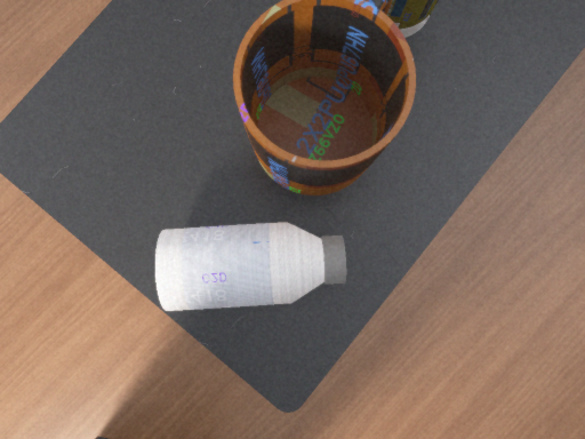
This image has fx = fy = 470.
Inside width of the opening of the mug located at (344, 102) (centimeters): 8.3 cm
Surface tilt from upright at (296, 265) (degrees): 60°
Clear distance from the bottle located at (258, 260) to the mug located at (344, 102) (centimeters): 2.3 cm
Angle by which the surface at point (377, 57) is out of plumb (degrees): 1°
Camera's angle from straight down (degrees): 6°
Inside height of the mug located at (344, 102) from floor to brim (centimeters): 9.4 cm
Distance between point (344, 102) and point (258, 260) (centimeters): 13.1 cm
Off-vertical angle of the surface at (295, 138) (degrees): 90°
